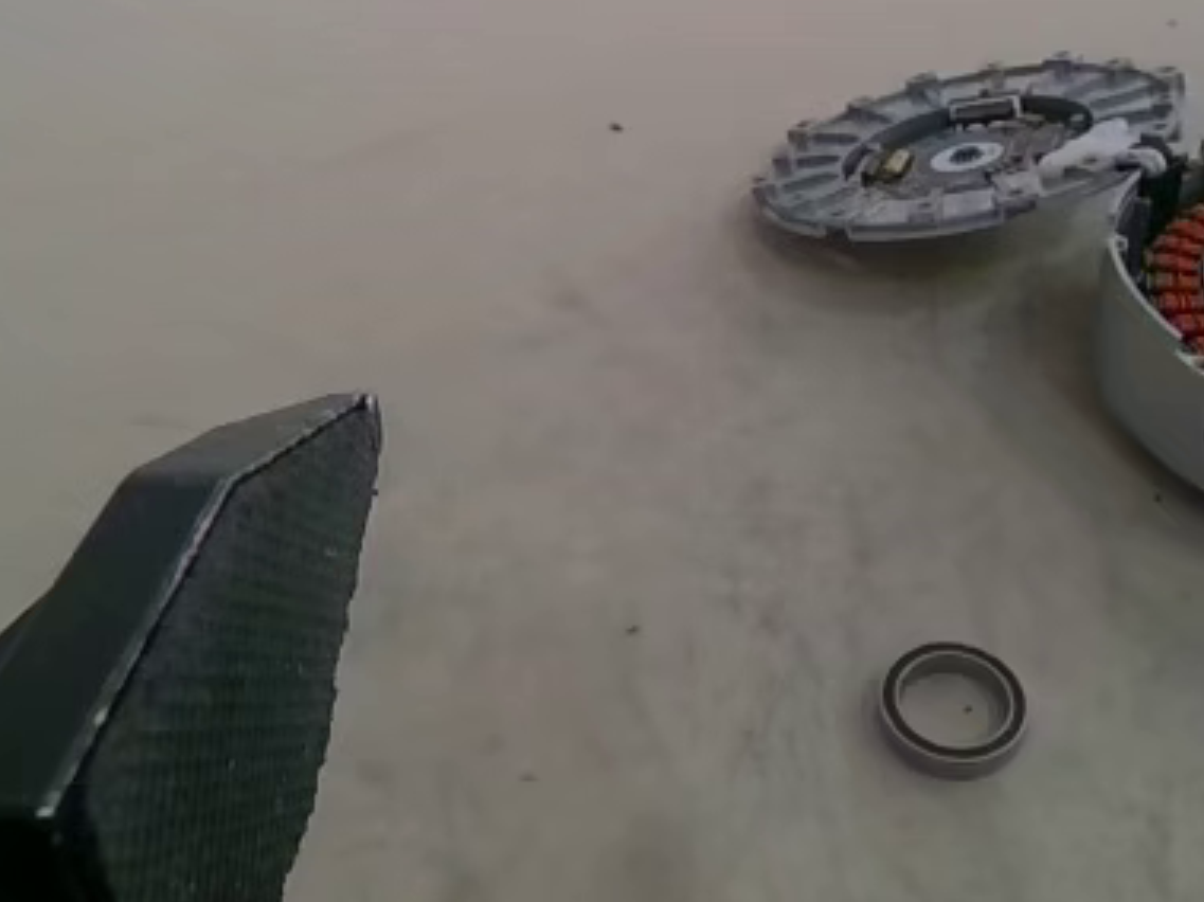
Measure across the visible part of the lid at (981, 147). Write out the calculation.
True size ~ 8.3 cm
Edge pixels: (758, 181), (1179, 118)
Size in the image = sqrt((1179 - 758)**2 + (181 - 118)**2) = 426 px
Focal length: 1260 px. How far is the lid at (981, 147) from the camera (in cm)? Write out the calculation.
Depth = focal length * true size / size in the image = 1260 * 8.3 / 426 = 24.5 cm
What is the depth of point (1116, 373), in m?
0.204
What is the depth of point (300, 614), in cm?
8.6
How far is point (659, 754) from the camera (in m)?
0.165
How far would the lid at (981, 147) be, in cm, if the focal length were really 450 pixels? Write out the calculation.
Depth = focal length * true size / size in the image = 450 * 8.3 / 426 = 8.8 cm
